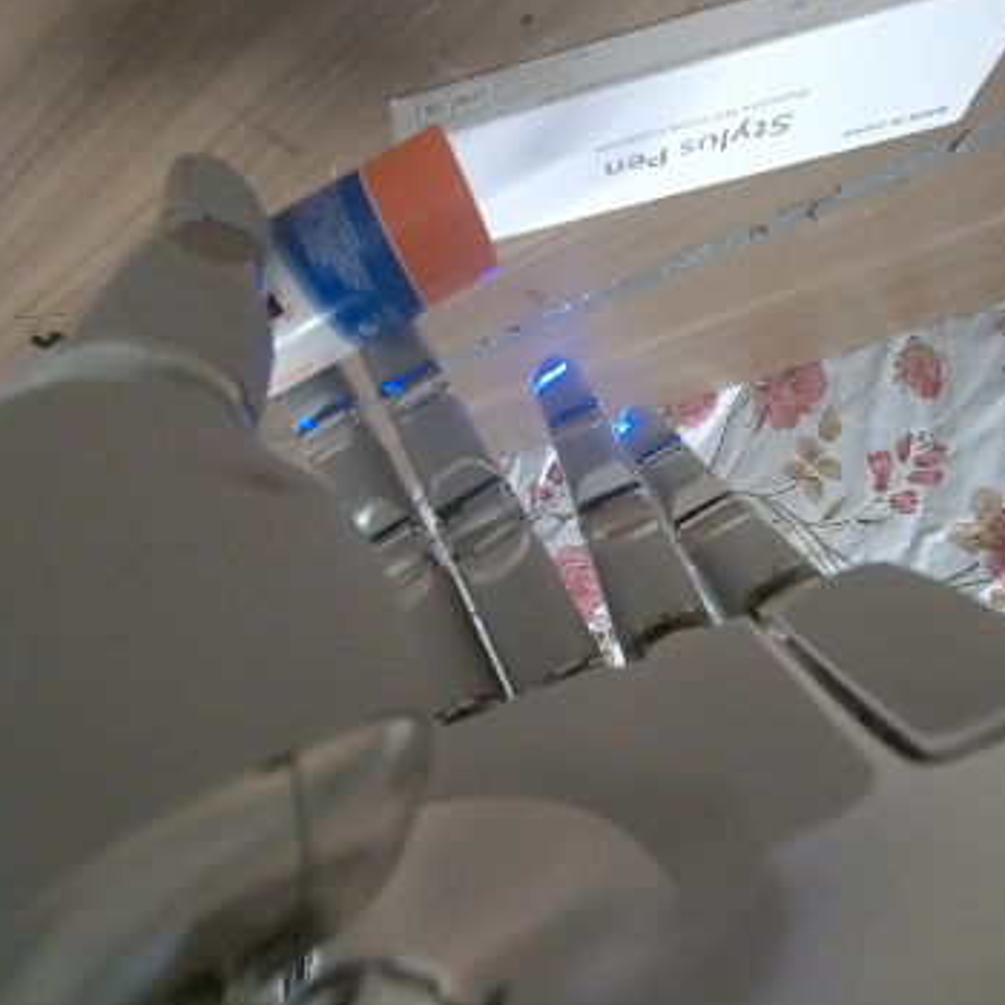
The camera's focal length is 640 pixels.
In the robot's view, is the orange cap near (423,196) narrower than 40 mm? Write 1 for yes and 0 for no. 1
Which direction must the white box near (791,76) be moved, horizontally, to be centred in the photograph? Left
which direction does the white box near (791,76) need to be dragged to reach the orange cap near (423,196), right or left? Left
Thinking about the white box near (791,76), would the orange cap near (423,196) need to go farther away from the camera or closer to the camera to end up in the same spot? Farther
